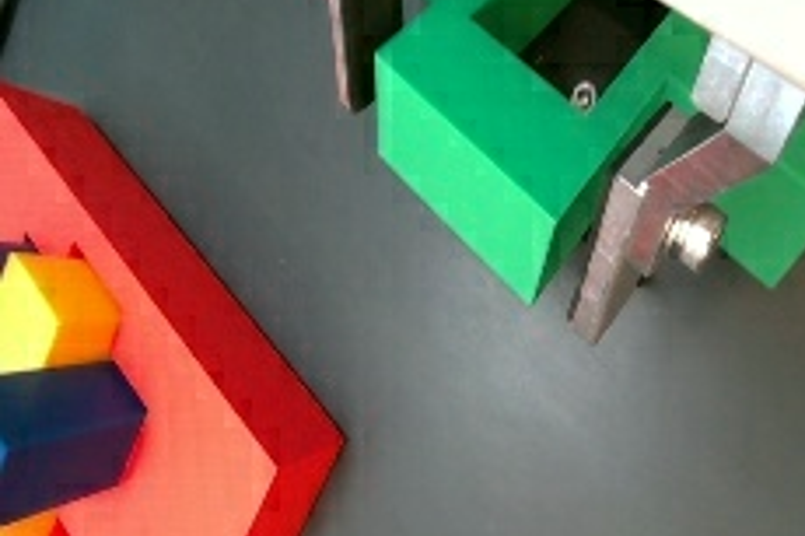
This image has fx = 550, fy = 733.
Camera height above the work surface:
22.7 centimeters
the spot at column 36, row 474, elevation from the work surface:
9.4 centimeters
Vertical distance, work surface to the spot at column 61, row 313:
7.9 centimeters
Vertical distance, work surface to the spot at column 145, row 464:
5.3 centimeters
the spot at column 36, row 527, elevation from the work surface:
5.2 centimeters
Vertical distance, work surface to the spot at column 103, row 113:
0.0 centimeters
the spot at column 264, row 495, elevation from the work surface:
5.3 centimeters
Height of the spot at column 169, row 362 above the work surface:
5.3 centimeters
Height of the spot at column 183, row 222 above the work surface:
0.0 centimeters
